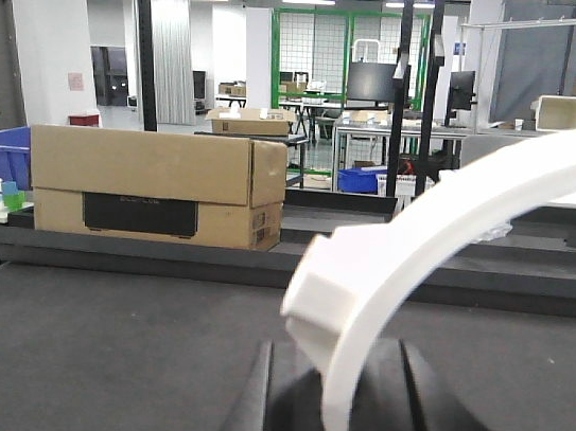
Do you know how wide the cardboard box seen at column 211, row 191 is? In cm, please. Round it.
about 21 cm

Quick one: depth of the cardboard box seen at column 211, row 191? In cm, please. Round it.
about 103 cm

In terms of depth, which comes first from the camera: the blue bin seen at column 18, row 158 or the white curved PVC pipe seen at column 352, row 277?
the white curved PVC pipe

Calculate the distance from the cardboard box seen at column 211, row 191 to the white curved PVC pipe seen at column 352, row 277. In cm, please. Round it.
about 98 cm

